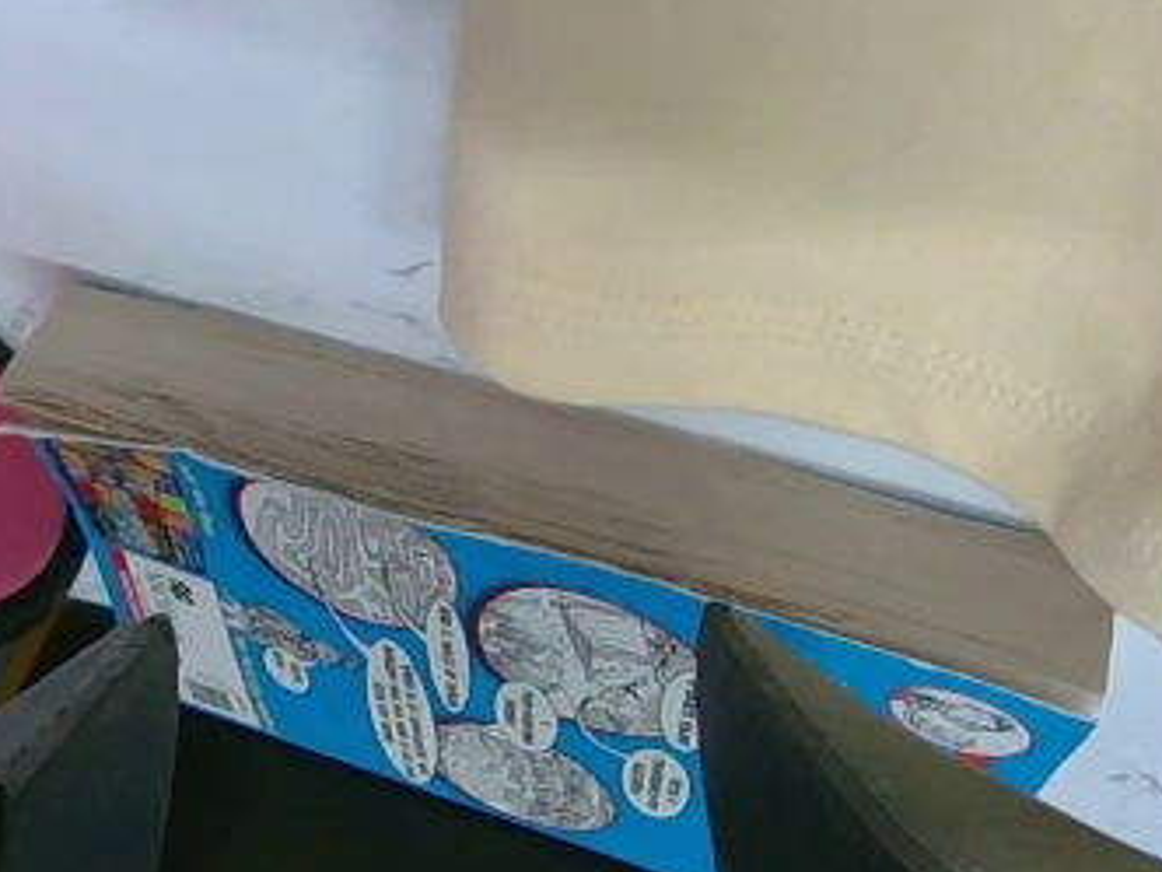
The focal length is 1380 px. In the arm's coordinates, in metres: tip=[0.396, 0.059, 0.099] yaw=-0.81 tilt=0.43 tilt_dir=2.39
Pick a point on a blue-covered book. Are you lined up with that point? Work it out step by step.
Blue-covered book: pixel (533, 516)
Spot straight below the gripper: (647, 238)
Gap right in the image ≈ -0.010 m
Gap up in the image ≈ -0.058 m
Image right, in the arm's axes = (cos(yaw), sin(yaw)) = (cos(-0.81), sin(-0.81)) = (0.689, -0.724)
Image up, in the arm's axes = (-sin(yaw), cos(yaw)) = (0.724, 0.689)
Move = gap right × image right + gap up × image up = -0.010 × (0.689, -0.724) + (-0.058) × (0.724, 0.689) = (-0.049, -0.033) m
New position = tip + move = (0.396, 0.059) + (-0.049, -0.033) = (0.347, 0.026) m
Length of the move = √((-0.049)² + (-0.033)²) = 0.059 m
Lined up (within 0.02 m)? 0.059 ≥ 0.02, so no
